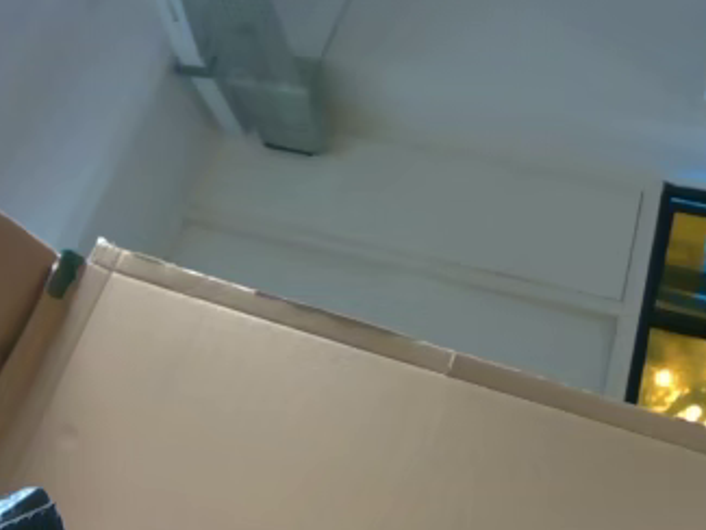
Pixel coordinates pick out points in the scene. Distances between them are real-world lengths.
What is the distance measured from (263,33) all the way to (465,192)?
93.5cm

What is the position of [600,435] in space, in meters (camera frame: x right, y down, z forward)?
(0.303, 0.209, 0.832)

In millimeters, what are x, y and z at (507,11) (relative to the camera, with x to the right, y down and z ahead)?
(556, -907, 2489)

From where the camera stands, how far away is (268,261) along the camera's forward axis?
9.020 feet

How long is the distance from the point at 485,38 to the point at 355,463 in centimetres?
202.5

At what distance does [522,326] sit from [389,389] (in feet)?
5.553

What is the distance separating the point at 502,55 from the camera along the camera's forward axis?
2.492m

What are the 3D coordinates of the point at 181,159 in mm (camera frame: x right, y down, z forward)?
(-665, -414, 2867)

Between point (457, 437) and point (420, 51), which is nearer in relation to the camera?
point (457, 437)

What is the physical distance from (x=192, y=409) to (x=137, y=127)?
1901mm

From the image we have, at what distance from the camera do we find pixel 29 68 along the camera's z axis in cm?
257.2

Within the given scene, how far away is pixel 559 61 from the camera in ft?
8.055

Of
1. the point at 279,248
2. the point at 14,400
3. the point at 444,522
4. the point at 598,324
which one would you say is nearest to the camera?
the point at 444,522

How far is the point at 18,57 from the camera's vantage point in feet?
8.391

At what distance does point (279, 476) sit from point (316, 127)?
6.784 feet

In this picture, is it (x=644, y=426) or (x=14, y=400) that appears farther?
(x=14, y=400)

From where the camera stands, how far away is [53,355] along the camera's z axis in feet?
3.067

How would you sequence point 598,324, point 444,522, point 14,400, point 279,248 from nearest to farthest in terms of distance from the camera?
point 444,522, point 14,400, point 598,324, point 279,248

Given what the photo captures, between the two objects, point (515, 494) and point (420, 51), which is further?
point (420, 51)

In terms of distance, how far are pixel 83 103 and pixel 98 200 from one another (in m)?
0.382

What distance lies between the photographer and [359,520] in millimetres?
833

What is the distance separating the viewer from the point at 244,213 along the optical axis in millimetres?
2850

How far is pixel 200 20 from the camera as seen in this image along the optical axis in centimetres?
249.3
